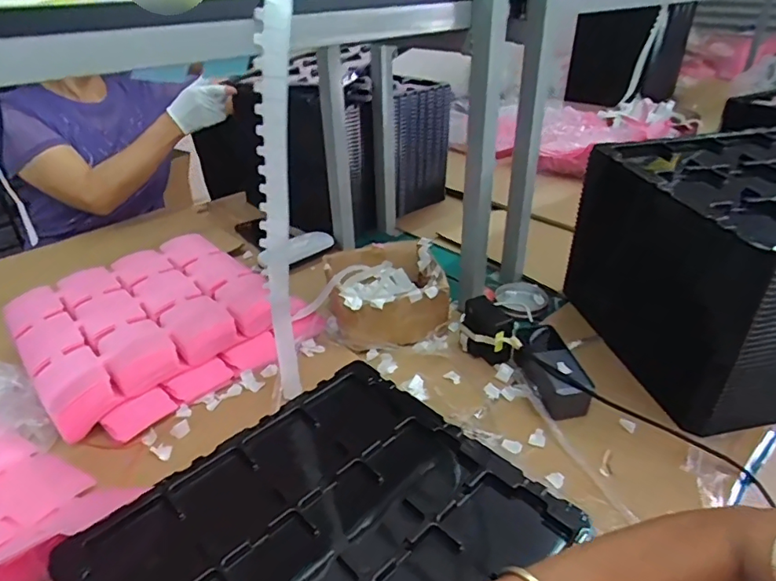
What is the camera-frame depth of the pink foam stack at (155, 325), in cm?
77.2
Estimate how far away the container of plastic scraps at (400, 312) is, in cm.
81.7
